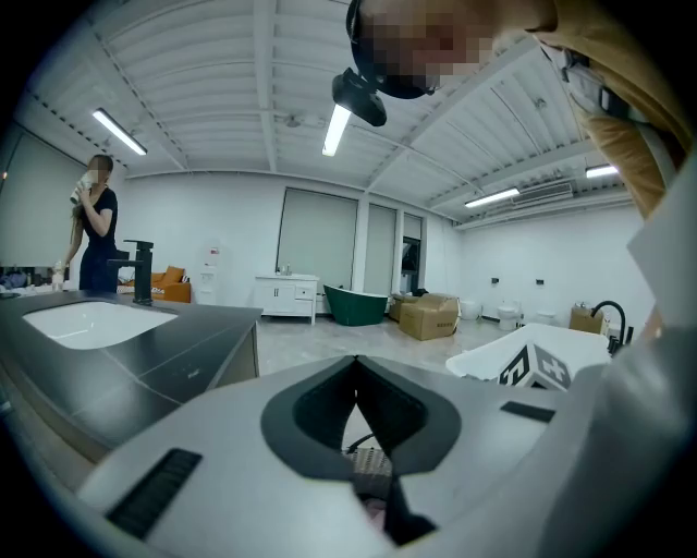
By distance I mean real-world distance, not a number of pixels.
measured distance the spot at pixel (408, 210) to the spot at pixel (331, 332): 335 centimeters.
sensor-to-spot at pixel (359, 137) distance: 198 centimeters.
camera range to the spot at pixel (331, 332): 237 centimeters.
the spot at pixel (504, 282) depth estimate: 315 centimeters.
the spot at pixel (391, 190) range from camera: 334 centimeters.
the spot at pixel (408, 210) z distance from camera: 382 centimeters.
